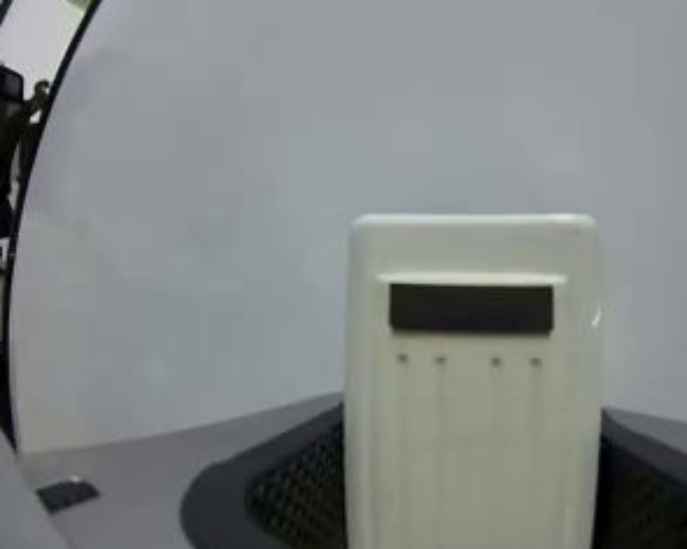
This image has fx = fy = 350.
What's the straight distance from the spot located at <473, 431> over to the spot at <555, 436> in m?
Answer: The straight-line distance between the spot located at <473, 431> and the spot at <555, 436> is 0.017 m.
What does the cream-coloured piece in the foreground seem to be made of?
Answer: Smooth, glossy plastic
Say whether the spot at <555, 436> is located less than 0.03 m from the camera that shot this.
Answer: Nope
does the spot at <555, 426> sit closer to the lens than the spot at <171, 312> does
Answer: Yep
Compute the norm of the vector from the spot at <394, 359> to the spot at <555, 426>. [m]
Answer: From the spot at <394, 359> to the spot at <555, 426> it is 0.037 m.
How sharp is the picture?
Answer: The picture is rather soft and a little blurry, with little fine detail.
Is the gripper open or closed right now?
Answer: It can't be told from this photo, because no pair of jaws is clearly visible.
